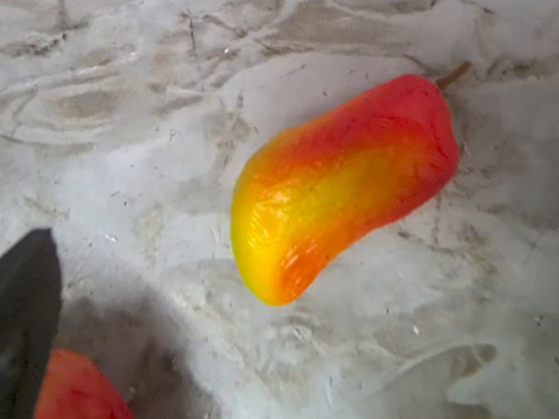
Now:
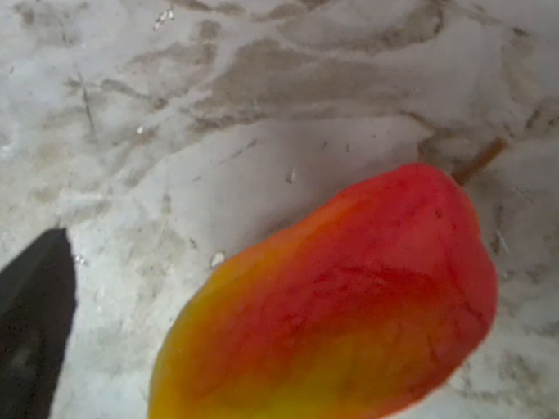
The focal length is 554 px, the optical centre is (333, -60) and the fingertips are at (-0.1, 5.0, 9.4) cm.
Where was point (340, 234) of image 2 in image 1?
[363, 102]
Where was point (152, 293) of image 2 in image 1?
[224, 161]
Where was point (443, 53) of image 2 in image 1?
[435, 19]
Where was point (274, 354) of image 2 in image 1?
[321, 159]
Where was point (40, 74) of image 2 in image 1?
[161, 6]
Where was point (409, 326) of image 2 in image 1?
[404, 151]
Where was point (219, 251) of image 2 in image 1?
[273, 136]
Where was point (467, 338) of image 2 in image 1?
[439, 170]
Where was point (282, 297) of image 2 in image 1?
[326, 132]
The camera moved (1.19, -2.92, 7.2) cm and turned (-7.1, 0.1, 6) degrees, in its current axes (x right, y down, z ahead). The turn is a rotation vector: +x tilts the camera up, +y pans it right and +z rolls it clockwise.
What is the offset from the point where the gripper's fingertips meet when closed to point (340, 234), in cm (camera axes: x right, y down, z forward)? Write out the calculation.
Same point in image 1: (363, 102)
Lens distortion: small
Corrected for the turn = (363, 102) rotated by (7.1, -0.1, -6) degrees = (374, 26)
Parallax in y = 26 - 234 = -208 px
Pixels from centre = 26 - (-60) = 86 px
Depth = (focal length · move down - pixels from centre · move ahead) / parallax = (554 · (-2.92) - 86 · 7.2) / (-208) = (-1617.68 - 619.2) / (-208) = -2236.88 / (-208) = 10.8 cm
Right of the camera ≈ 0.1 cm
Down from the camera ≈ 5.4 cm
Offset = (right, down, depth) - fingertips = (0.1, 5.4, 10.8) - (-0.1, 5.0, 9.4) = (0.2, 0.4, 1.4) cm
Between the fingers? maybe
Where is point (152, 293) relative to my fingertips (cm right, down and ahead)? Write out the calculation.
Same point in image 1: (224, 161)
Lens distortion: small
Corrected for the turn = (224, 161) rotated by (7.1, -0.1, -6) degrees = (247, 95)
Parallax in y = 95 - 293 = -198 px
Pixels from centre = 95 - (-60) = 155 px
Depth = (focal length · move down - pixels from centre · move ahead) / parallax = (554 · (-2.92) - 155 · 7.2) / (-198) = (-1617.68 - 1116) / (-198) = -2733.68 / (-198) = 13.8 cm
Right of the camera ≈ -4.5 cm
Down from the camera ≈ 8.3 cm
Offset = (right, down, depth) - fingertips = (-4.5, 8.3, 13.8) - (-0.1, 5.0, 9.4) = (-4.4, 3.3, 4.4) cm
Between the fingers? no
